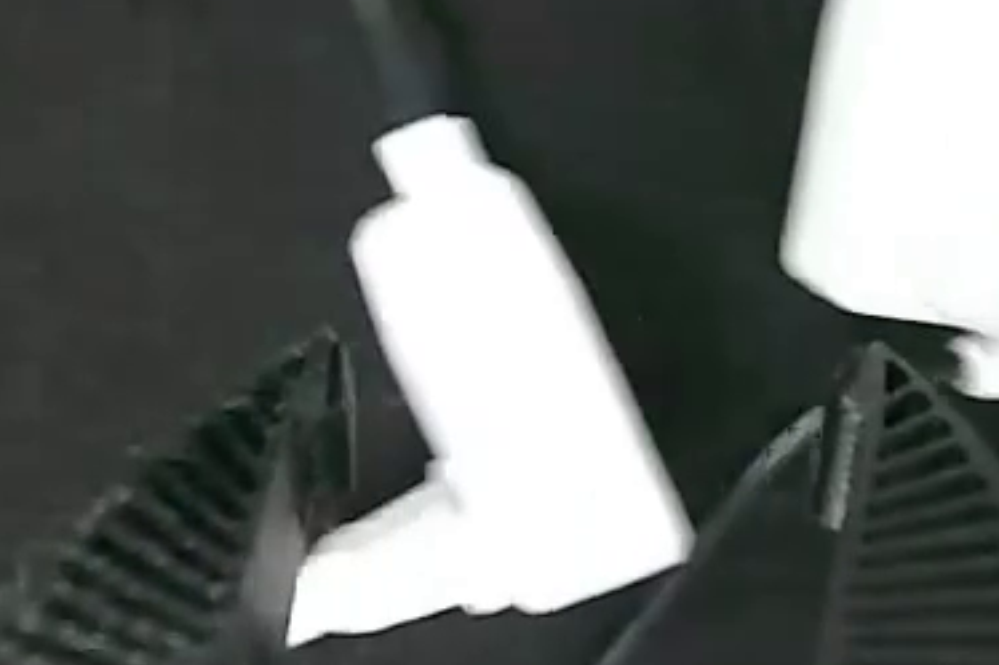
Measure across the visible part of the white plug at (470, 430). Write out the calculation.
True size ≈ 6.0 cm
Edges: (431, 119), (493, 609)
Apparent size = sqrt((493 - 431)^2 + (609 - 119)^2) = 494 px
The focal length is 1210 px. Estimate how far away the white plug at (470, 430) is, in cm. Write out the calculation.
Distance = focal length * true size / apparent size = 1210 * 6.0 / 494 = 14.7 cm
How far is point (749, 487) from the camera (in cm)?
15.9
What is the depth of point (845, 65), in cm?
14.6
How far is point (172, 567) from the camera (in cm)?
9.7
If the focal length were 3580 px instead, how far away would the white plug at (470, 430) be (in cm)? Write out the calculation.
Distance = focal length * true size / apparent size = 3580 * 6.0 / 494 = 43.5 cm
